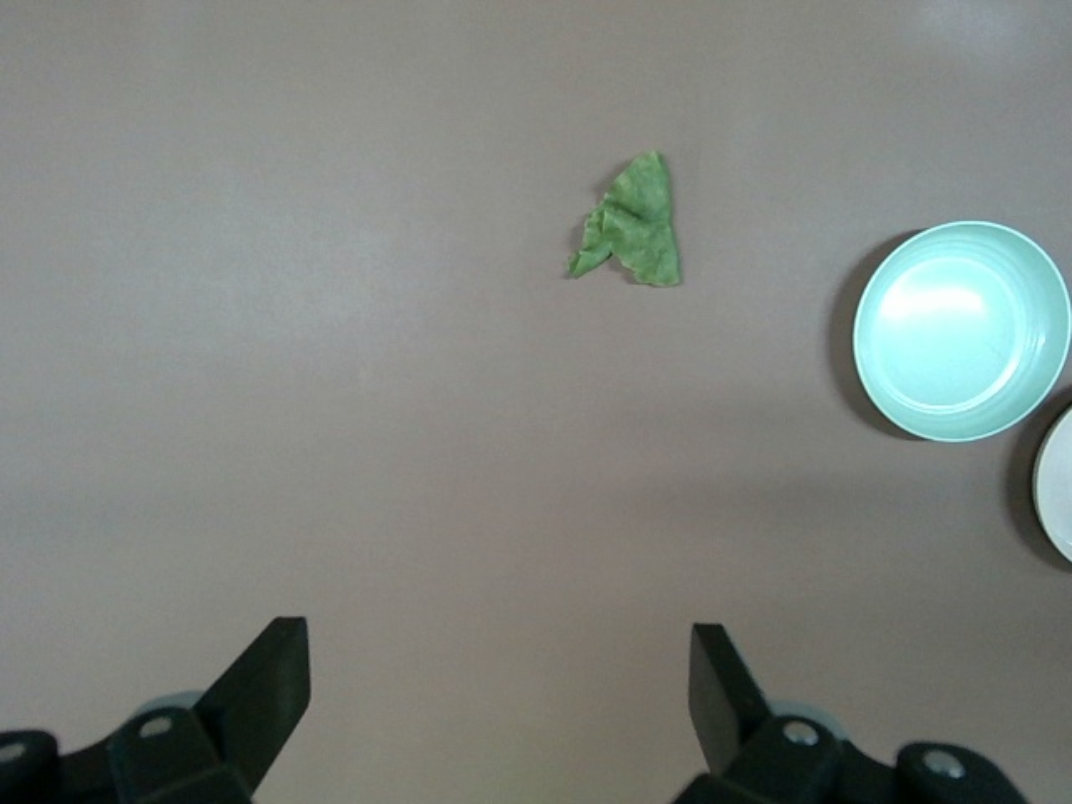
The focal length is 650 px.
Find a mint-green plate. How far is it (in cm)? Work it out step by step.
Location: (962, 317)
Opposite edges: (963, 221), (963, 441)
Size in pixels = 441 - 221 = 220 px
True size ≈ 19.9 cm
Distance = focal length * true size / size in pixels = 650 * 19.9 / 220 = 58.8 cm
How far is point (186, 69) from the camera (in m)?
0.571
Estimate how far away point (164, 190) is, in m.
0.583
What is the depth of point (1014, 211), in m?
0.594
